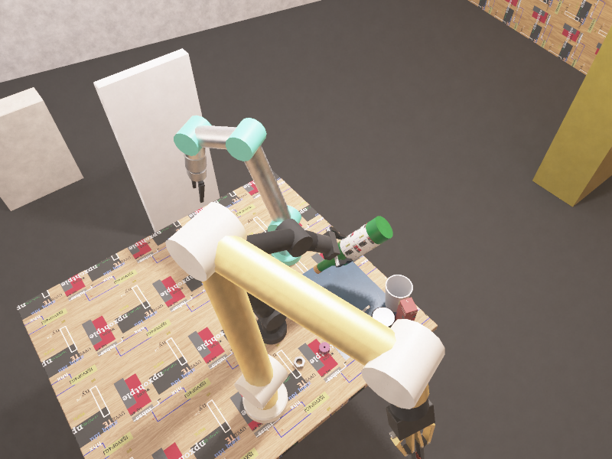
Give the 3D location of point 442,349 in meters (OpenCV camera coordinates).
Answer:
(0.227, 0.200, 0.785)

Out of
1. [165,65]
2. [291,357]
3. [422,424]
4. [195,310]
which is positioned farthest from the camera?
[165,65]

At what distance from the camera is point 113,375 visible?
4.735 feet

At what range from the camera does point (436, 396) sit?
2.153 m

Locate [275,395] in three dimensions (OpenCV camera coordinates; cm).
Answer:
(-8.4, 46.0, 131.4)

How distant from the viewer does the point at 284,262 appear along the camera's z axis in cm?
166.8

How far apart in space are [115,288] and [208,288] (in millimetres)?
871

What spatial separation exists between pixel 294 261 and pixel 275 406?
51.7cm

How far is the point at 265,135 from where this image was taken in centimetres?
137.1

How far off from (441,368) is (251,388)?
1.319 m

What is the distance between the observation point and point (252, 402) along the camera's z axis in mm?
1264

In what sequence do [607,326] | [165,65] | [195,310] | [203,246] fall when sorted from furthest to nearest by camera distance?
[607,326] > [165,65] > [195,310] > [203,246]

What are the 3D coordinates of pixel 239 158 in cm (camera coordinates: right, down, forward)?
(-19.3, -20.4, 136.3)

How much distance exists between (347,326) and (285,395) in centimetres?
68.0

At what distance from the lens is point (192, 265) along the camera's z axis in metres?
0.831

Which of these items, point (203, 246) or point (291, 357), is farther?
point (291, 357)

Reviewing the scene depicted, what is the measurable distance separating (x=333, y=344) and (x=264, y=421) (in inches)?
26.13

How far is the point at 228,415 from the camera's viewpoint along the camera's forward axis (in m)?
1.366

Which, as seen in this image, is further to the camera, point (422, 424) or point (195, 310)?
point (195, 310)

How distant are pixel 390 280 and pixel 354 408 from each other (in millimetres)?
869

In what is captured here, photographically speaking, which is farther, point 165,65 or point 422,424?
point 165,65

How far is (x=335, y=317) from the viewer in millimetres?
782

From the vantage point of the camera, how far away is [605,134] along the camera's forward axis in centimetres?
248.7
